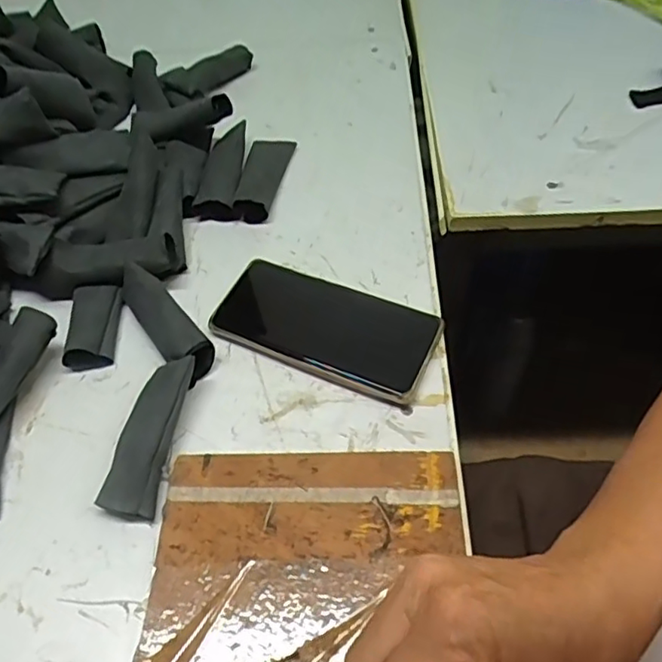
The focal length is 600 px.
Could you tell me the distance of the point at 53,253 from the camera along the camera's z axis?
18.08 inches

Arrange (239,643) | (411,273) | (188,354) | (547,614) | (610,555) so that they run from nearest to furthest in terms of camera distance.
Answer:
(547,614)
(610,555)
(239,643)
(188,354)
(411,273)

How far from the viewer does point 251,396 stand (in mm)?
416

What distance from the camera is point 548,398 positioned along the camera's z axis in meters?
0.938

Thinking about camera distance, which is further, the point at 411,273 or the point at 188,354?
the point at 411,273

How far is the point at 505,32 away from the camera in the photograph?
0.682 m

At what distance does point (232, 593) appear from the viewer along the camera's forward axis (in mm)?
333

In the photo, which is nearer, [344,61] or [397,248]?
[397,248]

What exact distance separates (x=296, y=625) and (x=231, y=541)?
6.0cm

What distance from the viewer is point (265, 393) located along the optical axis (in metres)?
0.416

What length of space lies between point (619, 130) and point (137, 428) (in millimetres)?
482

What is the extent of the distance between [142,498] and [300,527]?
9.8cm

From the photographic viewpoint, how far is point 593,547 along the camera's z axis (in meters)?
0.232

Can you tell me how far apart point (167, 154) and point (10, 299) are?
0.605 ft

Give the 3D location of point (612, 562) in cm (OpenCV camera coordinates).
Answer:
(10.5, 8.6, 22.4)

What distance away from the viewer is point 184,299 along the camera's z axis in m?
0.473

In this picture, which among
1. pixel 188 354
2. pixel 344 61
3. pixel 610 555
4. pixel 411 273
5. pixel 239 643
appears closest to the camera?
pixel 610 555

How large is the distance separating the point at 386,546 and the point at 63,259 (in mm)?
319

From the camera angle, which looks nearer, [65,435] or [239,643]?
[239,643]

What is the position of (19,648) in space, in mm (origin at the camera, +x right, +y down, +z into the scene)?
(-172, 176, 333)

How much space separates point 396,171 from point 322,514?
32.3 centimetres

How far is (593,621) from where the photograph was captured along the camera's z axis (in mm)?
205

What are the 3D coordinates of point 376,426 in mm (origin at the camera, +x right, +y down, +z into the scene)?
(30, 64, 400)
